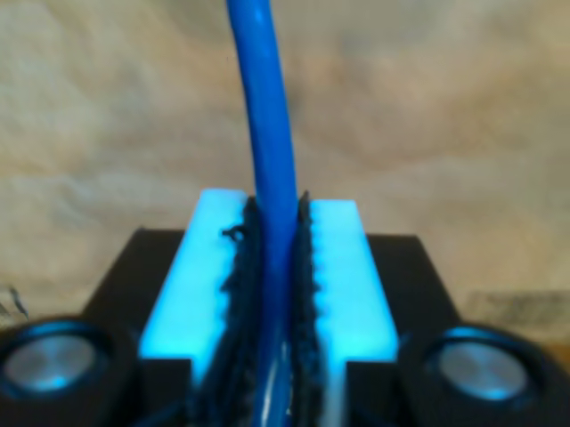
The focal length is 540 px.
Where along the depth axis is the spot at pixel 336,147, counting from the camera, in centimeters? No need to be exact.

Approximately 28 centimeters

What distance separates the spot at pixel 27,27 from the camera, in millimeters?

Approximately 234 millimeters

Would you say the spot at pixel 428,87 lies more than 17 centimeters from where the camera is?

Yep

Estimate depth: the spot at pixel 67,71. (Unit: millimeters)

Approximately 248 millimeters

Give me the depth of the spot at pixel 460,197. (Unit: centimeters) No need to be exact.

Approximately 31 centimeters

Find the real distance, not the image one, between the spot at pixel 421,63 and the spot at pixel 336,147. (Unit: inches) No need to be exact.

Approximately 2 inches

